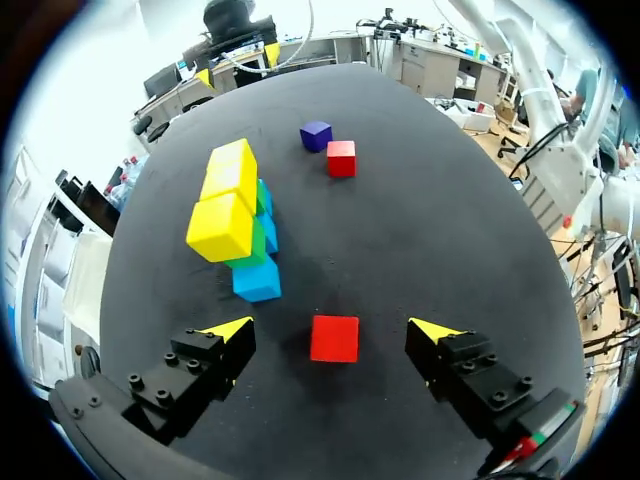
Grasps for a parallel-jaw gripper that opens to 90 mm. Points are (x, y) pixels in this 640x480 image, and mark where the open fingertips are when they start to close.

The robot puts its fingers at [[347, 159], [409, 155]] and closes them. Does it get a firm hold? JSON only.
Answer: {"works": false, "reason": "finger_hits_object"}

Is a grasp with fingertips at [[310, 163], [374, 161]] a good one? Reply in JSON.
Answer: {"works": true}

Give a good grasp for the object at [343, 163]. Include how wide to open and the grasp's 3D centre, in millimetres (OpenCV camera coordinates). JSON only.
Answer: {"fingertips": [[320, 165], [364, 163]], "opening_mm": 52, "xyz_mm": [14, -94, 234]}

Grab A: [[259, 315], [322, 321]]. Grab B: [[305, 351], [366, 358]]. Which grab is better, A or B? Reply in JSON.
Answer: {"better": "B", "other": "finger_hits_object"}

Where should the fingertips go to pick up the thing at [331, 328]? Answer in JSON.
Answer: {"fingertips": [[302, 338], [371, 339]]}

